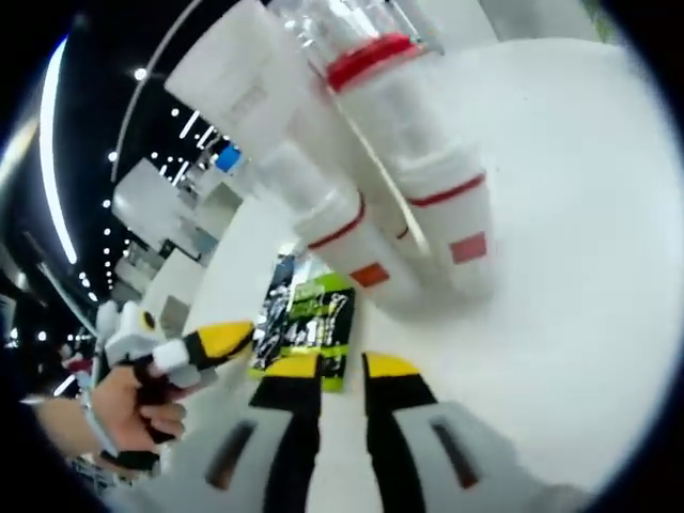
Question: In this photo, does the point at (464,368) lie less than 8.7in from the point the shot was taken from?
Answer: yes

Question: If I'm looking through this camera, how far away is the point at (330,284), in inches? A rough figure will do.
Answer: roughly 7in

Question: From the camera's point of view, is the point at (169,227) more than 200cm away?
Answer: yes

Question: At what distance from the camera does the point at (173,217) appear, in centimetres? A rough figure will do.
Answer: roughly 323cm

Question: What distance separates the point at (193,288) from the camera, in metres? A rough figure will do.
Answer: roughly 1.58m

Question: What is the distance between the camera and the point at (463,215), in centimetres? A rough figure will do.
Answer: roughly 6cm

